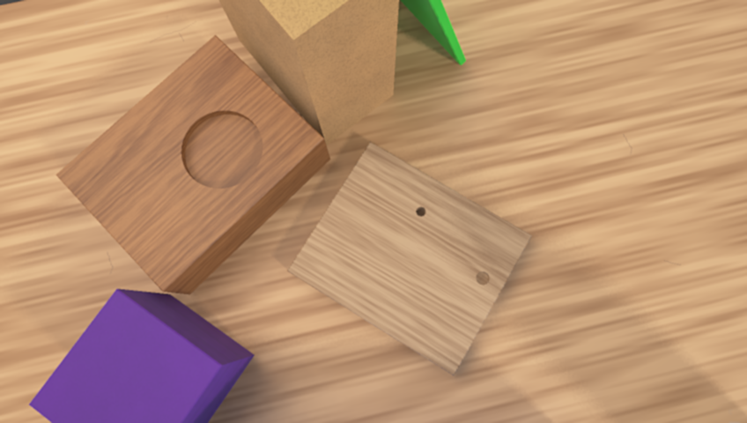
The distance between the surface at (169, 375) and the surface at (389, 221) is 0.12 metres.
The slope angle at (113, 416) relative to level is 0 deg.
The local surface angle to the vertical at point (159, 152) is 90 deg.
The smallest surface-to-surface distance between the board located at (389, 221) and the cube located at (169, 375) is 0.04 metres.
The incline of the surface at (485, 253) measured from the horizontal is 0 deg.
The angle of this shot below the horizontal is 78 deg.
